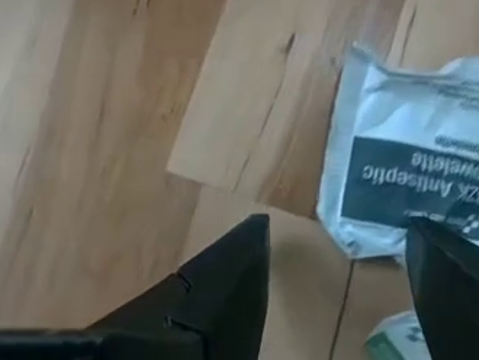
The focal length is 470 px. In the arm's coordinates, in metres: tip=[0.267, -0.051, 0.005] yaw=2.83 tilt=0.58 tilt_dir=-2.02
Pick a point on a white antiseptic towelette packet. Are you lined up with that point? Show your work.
White antiseptic towelette packet: pixel (420, 182)
Where the gripper would land: (341, 245)
Error right in the image ≈ 0.018 m
Error up in the image ≈ 0.015 m
Image right, in the arm's axes = (cos(yaw), sin(yaw)) = (cos(2.83), sin(2.83)) = (-0.952, 0.307)
Image up, in the arm's axes = (-sin(yaw), cos(yaw)) = (-0.307, -0.952)
Move = error right * image right + error up * image up = 0.018 * (-0.952, 0.307) + 0.015 * (-0.307, -0.952) = (-0.022, -0.009) m
Goal = tip + move = (0.267, -0.051) + (-0.022, -0.009) = (0.245, -0.060) m
Length of the move = sqrt((-0.022)^2 + (-0.009)^2) = 0.024 m
Lined up (within 0.02 m)? 0.024 >= 0.02, so no
